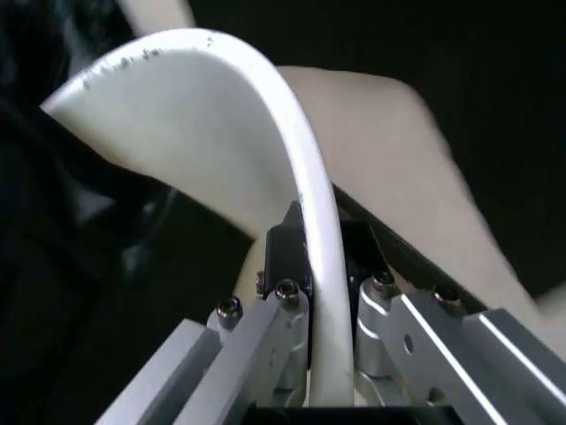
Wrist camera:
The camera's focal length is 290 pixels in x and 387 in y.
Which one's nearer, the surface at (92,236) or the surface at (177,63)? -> The surface at (177,63) is nearer.
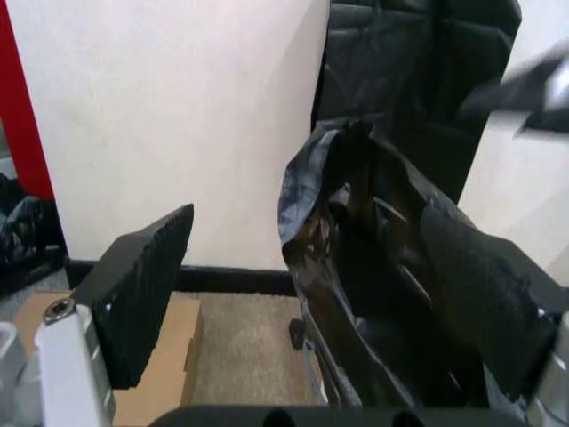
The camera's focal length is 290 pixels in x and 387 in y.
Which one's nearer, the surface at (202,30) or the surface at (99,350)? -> The surface at (99,350) is nearer.
